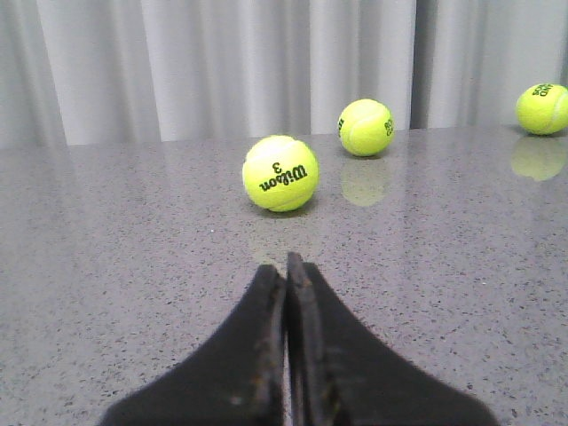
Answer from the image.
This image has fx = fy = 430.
Q: What's the distance from my viewpoint to point [21, 220]?
Options: 83.3 cm | 41.4 cm
A: 41.4 cm
Q: What's the depth of point [416, 203] in this frame?
Options: 169.4 cm | 39.7 cm | 82.0 cm
A: 39.7 cm
Q: Measure how far point [294, 97] and point [194, 191] are from each other.
Options: 44.0 cm | 27.6 cm
A: 27.6 cm
Q: In this picture, how far from the camera is point [370, 294]?
Options: 6.9 cm | 27.2 cm | 13.7 cm | 3.5 cm
A: 27.2 cm
Q: point [294, 97] or point [194, 191] nearer to camera
Options: point [194, 191] | point [294, 97]
A: point [194, 191]
Q: depth of point [122, 132]
Options: 41.1 cm | 187.7 cm | 113.1 cm | 68.2 cm
A: 68.2 cm
Q: Camera-to-point [443, 368] range?
Options: 21.3 cm | 31.9 cm
A: 21.3 cm
Q: how far is point [21, 220] from point [416, 203] in real life
Options: 77.0 cm | 17.7 cm | 36.9 cm
A: 36.9 cm
